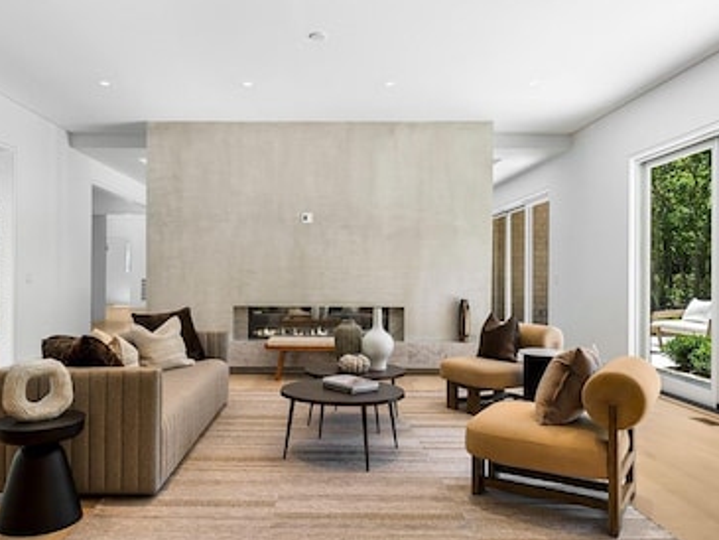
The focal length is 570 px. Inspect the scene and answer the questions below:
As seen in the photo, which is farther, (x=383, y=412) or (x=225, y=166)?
(x=225, y=166)

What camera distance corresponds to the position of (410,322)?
22.4 ft

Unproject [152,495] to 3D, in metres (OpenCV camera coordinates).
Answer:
(-1.07, 1.16, 2.84)

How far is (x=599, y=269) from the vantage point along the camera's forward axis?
6938 millimetres

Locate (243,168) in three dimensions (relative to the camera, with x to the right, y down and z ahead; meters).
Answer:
(-1.41, -1.21, 6.68)

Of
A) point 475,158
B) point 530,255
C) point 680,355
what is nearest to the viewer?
point 680,355

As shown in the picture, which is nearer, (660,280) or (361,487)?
(361,487)

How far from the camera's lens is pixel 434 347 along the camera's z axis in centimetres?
681

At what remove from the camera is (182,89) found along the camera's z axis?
18.2ft

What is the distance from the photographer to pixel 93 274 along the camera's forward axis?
11.9 m

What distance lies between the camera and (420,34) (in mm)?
4441

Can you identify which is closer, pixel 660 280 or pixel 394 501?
pixel 394 501

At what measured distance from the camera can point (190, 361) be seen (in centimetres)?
448

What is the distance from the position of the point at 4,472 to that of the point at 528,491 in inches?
105

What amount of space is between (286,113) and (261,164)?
0.69 meters

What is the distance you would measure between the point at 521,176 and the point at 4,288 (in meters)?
7.82

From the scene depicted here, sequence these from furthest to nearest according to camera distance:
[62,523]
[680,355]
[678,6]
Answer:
[680,355], [678,6], [62,523]

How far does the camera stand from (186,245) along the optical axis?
6.62 meters

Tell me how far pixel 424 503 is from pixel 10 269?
5.23 metres

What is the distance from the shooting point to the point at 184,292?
6.62m

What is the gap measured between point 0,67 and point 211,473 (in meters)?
4.24

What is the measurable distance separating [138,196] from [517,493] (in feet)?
31.5

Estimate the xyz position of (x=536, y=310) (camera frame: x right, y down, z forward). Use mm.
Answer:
(2712, 627, 9111)
